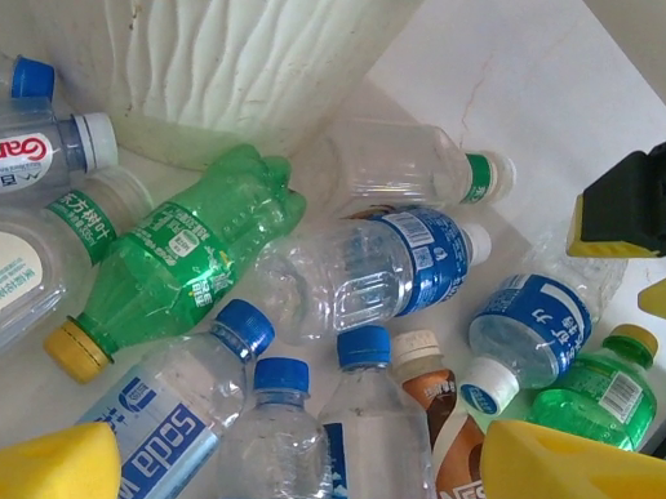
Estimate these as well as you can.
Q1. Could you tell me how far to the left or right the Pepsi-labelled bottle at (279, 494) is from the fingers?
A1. Left: 0.7 cm

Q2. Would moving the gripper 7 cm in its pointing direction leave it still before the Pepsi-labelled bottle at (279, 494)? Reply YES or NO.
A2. YES

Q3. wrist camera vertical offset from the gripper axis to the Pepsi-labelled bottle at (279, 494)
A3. Down: 12.1 cm

